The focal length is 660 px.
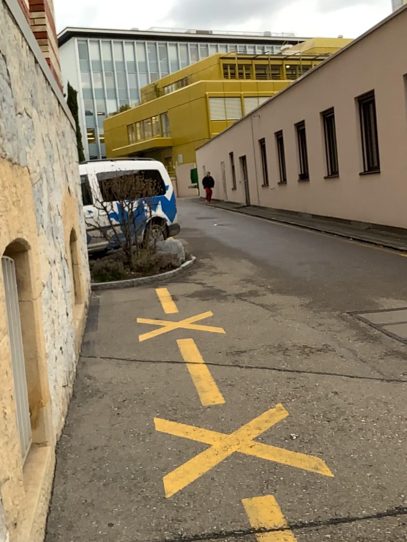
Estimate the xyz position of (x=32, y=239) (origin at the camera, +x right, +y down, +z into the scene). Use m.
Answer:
(-0.88, -0.16, 3.38)

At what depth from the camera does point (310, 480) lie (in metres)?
3.14

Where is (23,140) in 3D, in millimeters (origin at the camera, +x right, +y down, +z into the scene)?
(-955, -691, 3451)

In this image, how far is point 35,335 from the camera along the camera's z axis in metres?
3.33

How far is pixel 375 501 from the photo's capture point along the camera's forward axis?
9.61 ft

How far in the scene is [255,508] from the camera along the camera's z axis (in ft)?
9.40

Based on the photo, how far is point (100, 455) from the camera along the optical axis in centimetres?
353

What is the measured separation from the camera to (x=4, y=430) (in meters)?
2.31

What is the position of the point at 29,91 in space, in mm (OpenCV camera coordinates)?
(-1014, -1047, 3769)

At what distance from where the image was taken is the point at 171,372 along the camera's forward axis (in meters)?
4.98

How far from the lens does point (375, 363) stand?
4.82 meters

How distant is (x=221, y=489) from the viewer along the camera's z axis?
3.10 meters

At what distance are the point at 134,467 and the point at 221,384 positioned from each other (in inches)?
51.0
